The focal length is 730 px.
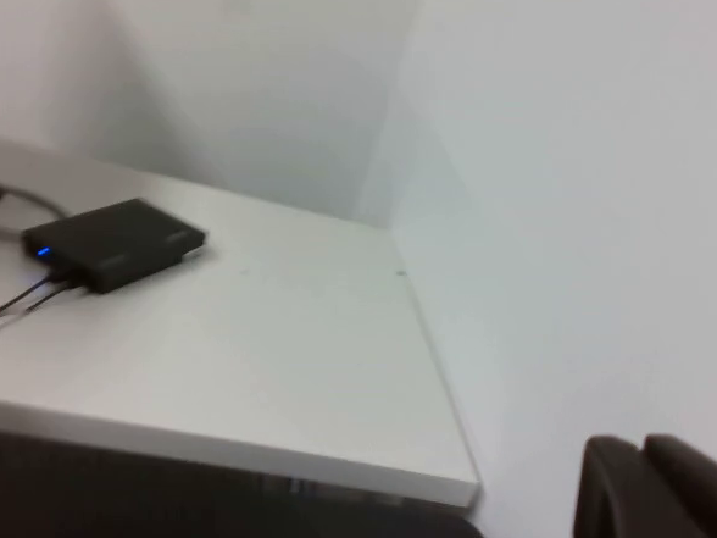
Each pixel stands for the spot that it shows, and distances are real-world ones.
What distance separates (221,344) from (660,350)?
0.37 meters

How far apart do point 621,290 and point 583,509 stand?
387 mm

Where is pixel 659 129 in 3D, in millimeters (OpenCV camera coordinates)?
(185, -86, 464)

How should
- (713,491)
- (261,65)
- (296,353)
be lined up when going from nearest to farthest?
(713,491)
(296,353)
(261,65)

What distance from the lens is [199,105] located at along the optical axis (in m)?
1.03

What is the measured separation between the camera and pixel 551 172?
58.5cm

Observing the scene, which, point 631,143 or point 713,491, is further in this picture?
point 631,143

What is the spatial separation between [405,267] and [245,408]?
14.21 inches

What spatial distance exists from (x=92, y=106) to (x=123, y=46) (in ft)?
0.32

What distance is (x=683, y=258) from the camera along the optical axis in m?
0.43

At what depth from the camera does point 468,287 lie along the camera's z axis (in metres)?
0.70

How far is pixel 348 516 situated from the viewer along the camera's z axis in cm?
54.2

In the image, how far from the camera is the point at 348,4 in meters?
0.99

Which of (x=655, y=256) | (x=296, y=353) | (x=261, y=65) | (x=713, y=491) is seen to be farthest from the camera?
(x=261, y=65)

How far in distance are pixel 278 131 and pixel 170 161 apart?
0.16 metres

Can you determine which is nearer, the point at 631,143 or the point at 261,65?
the point at 631,143

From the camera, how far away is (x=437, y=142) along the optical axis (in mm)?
851

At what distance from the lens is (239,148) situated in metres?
1.07

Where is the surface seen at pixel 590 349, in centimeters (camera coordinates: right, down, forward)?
(15.6, 5.4, 49.9)

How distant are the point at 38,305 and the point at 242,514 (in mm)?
256

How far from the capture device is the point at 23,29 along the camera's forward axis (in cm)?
93.9

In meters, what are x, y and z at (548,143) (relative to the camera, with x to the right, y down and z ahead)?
(0.152, -0.101, 0.598)
